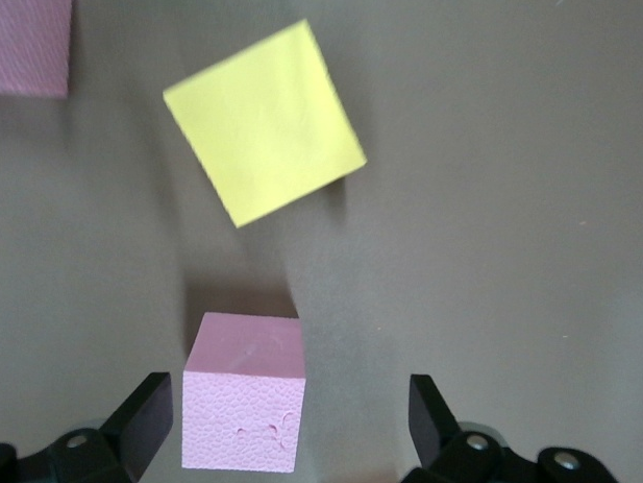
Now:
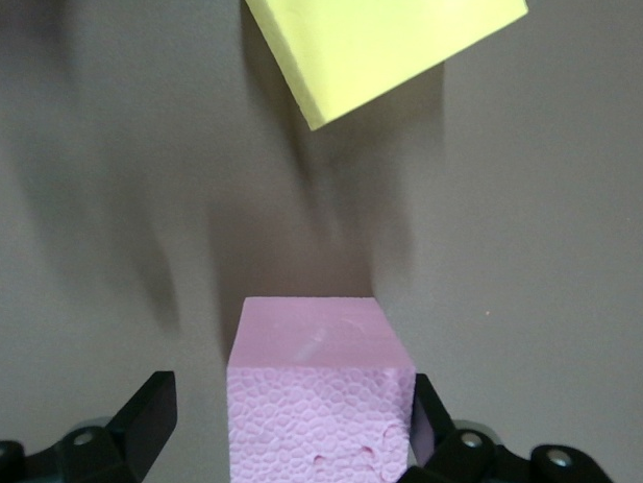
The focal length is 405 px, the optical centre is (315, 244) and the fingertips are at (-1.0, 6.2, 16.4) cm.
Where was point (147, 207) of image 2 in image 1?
[136, 255]
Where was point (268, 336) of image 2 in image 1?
[215, 348]
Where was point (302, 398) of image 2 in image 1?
[231, 393]
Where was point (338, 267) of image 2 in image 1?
[271, 295]
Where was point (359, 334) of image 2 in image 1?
[277, 350]
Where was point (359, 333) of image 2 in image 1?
[278, 349]
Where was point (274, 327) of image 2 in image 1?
[220, 340]
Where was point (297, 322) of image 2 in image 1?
[237, 338]
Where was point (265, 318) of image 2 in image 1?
[215, 333]
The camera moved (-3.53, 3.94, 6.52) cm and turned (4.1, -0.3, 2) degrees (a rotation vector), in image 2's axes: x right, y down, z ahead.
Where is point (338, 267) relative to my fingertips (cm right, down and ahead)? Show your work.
In image 1: (271, 295)
Lens distortion: small
Corrected for the turn = (271, 295) rotated by (-4.1, 0.3, -2) degrees = (275, 326)
Parallax in x = 275 − 338 = -63 px
Pixels from centre = 275 − 315 = -40 px
Depth = (focal length × move right − pixels from centre × move ahead) ÷ parallax = (405 × (-3.53) − (-40) × 6.52) ÷ (-63) = (-1429.65 − (-260.8)) ÷ (-63) = -1168.85 ÷ (-63) = 18.6 cm
Right of the camera = (x − centre x) × depth ÷ focal length = (338 − 315) × 18.6 ÷ 405 = 1.1 cm
Down from the camera = (y − centre y) × depth ÷ focal length = (267 − 244) × 18.6 ÷ 405 = 1.1 cm
From the fingertips = (right, down, depth) − fingertips = (1.1, 1.1, 18.6) − (-1.0, 6.2, 16.4) = (2.1, -5.1, 2.2) cm
Would the fingertips close on that exact spot? no
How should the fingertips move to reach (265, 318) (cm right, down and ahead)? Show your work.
In image 1: (215, 333)
Lens distortion: small
Corrected for the turn = (215, 333) rotated by (-4.1, 0.3, -2) degrees = (219, 367)
Parallax in y = 367 − 318 = 49 px
Pixels from centre = 367 − 244 = 123 px
Depth = (focal length × move down − pixels from centre × move ahead) ÷ parallax = (405 × 3.94 − 123 × 6.52) ÷ 49 = (1595.7 − 801.96) ÷ 49 = 793.74 ÷ 49 = 16.2 cm
Right of the camera = (x − centre x) × depth ÷ focal length = (265 − 315) × 16.2 ÷ 405 = -2.0 cm
Down from the camera = (y − centre y) × depth ÷ focal length = (318 − 244) × 16.2 ÷ 405 = 3.0 cm
From the fingertips = (right, down, depth) − fingertips = (-2.0, 3.0, 16.2) − (-1.0, 6.2, 16.4) = (-1.0, -3.2, -0.2) cm
Would the fingertips close on that exact spot? no
